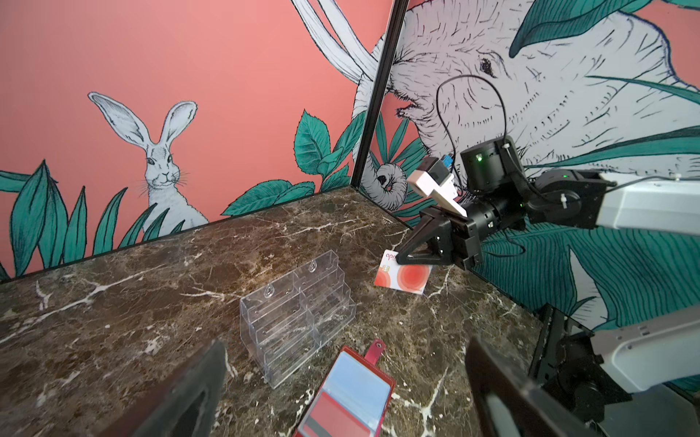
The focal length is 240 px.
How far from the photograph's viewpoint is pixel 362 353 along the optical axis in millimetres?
457

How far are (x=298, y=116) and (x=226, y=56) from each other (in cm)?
23.4

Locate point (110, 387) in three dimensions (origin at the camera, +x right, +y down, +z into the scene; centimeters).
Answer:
(-32.2, 23.0, 34.0)

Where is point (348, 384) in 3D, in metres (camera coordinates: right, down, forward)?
(0.009, 0.265, 0.401)

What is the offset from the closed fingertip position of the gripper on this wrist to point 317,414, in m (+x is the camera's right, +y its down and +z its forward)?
(-0.036, 0.227, 0.263)

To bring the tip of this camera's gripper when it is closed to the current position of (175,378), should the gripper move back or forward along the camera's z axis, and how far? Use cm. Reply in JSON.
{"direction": "back", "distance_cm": 2.1}

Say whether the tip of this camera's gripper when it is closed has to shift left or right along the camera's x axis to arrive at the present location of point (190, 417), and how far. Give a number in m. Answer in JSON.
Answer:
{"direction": "left", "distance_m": 0.048}

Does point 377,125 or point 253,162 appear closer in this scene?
point 253,162

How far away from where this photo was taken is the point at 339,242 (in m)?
0.697

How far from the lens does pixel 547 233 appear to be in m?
0.639

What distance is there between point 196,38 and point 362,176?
0.693 metres

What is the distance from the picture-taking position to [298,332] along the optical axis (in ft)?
1.507

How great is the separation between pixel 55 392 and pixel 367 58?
955 millimetres

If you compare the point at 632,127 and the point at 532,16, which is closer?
the point at 632,127

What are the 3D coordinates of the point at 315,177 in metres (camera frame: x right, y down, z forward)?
(-0.100, -0.114, 0.887)

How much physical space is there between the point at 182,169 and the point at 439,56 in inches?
29.65

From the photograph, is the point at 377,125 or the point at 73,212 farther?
the point at 377,125

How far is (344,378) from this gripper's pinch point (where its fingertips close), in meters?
0.376

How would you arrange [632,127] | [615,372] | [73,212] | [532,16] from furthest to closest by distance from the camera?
[532,16] > [632,127] > [73,212] > [615,372]

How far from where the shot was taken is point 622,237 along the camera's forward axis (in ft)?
1.789

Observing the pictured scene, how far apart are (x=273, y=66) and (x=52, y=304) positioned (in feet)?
1.986

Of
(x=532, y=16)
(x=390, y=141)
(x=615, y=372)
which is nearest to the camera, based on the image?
(x=615, y=372)

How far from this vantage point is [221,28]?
0.498 m

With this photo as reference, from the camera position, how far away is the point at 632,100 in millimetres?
488

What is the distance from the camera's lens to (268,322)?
45.9 cm

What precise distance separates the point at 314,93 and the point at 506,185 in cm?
56.8

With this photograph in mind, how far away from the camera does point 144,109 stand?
1.553 feet
